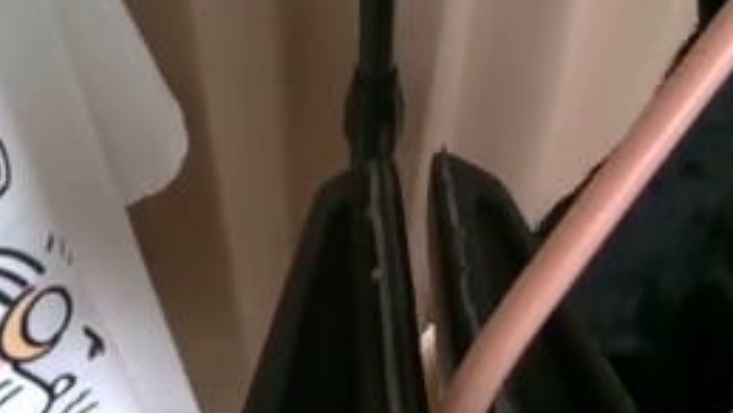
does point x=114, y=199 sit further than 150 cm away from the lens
Nope

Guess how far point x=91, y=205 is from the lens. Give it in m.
That's 0.588 m.

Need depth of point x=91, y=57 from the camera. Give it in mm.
It's about 554 mm away.

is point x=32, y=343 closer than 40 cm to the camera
Nope

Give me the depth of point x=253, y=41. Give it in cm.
Depth: 80.0 cm.

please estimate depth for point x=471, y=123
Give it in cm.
Roughly 104.6 cm from the viewpoint.

